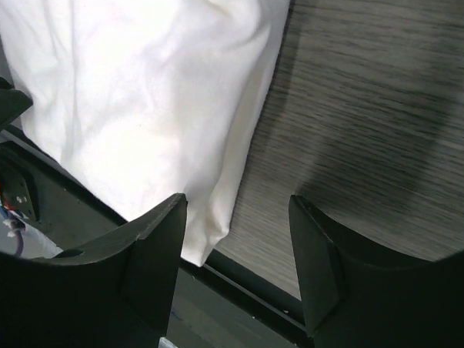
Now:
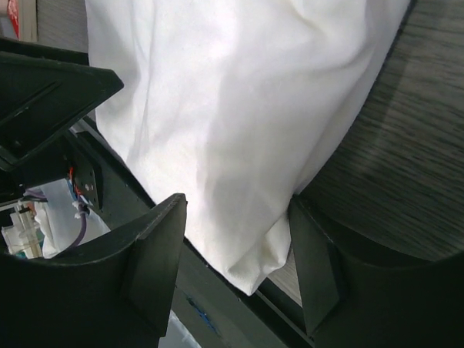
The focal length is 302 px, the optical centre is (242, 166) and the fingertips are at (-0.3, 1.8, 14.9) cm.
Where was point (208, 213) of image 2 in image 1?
[151, 194]
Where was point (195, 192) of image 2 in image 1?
[136, 176]
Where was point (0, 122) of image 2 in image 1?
out of view
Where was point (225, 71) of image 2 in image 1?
[149, 57]
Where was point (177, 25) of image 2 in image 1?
[97, 17]
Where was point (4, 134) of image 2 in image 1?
out of view
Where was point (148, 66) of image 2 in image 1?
[72, 60]
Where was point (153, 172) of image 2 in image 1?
[90, 164]
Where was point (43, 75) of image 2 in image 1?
out of view
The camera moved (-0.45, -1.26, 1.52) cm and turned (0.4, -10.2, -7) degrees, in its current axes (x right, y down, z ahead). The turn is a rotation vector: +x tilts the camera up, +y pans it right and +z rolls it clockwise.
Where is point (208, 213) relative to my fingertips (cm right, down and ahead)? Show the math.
In image 1: (151, 194)
Lens distortion: small
Without the rotation = (151, 194) rotated by (-0.4, 10.2, 7) degrees = (204, 187)
Disparity in y = 187 - 213 = -26 px
Pixels from centre = 187 - 166 = 21 px
Depth = (focal length * move down - pixels from centre * move ahead) / disparity = (302 * (-1.26) - 21 * 1.52) / (-26) = (-380.52 - 31.92) / (-26) = -412.44 / (-26) = 15.9 cm
Right of the camera = (x - centre x) * depth / focal length = (208 - 242) * 15.9 / 302 = -1.8 cm
Down from the camera = (y - centre y) * depth / focal length = (213 - 166) * 15.9 / 302 = 2.5 cm
Offset = (right, down, depth) - fingertips = (-1.8, 2.5, 15.9) - (-0.3, 1.8, 14.9) = (-1.5, 0.7, 1.0) cm
Would the fingertips close on that exact spot? maybe
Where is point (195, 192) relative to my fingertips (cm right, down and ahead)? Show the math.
In image 1: (136, 176)
Lens distortion: small
Without the rotation = (136, 176) rotated by (-0.4, 10.2, 7) degrees = (193, 168)
Disparity in y = 168 - 192 = -24 px
Pixels from centre = 168 - 166 = 2 px
Depth = (focal length * move down - pixels from centre * move ahead) / disparity = (302 * (-1.26) - 2 * 1.52) / (-24) = (-380.52 - 3.04) / (-24) = -383.56 / (-24) = 16.0 cm
Right of the camera = (x - centre x) * depth / focal length = (195 - 242) * 16.0 / 302 = -2.5 cm
Down from the camera = (y - centre y) * depth / focal length = (192 - 166) * 16.0 / 302 = 1.4 cm
Offset = (right, down, depth) - fingertips = (-2.5, 1.4, 16.0) - (-0.3, 1.8, 14.9) = (-2.2, -0.4, 1.1) cm
Would the fingertips close on that exact spot? maybe
